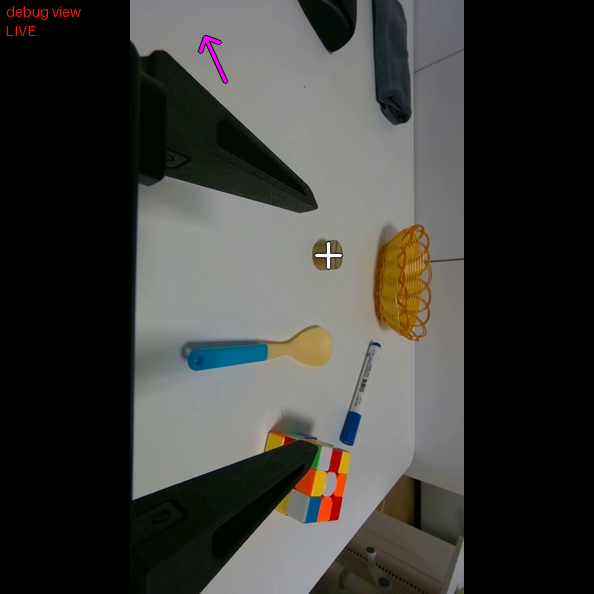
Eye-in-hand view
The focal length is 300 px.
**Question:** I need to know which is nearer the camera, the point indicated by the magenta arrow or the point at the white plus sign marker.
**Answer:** point indicated by the magenta arrow

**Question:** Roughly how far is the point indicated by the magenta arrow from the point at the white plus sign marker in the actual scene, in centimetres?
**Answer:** 20.7

